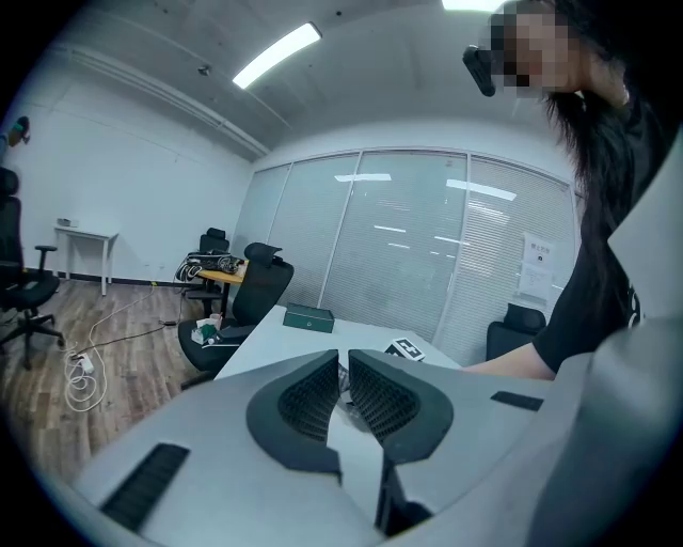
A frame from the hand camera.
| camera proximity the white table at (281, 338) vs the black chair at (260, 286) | the white table |
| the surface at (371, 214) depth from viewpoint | 1.4 meters |
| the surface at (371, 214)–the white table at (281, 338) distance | 1.2 meters |
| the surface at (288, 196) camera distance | 1.9 meters |
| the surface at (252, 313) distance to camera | 1.0 meters |
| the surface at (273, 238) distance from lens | 1.9 meters |
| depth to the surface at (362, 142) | 1.5 meters |
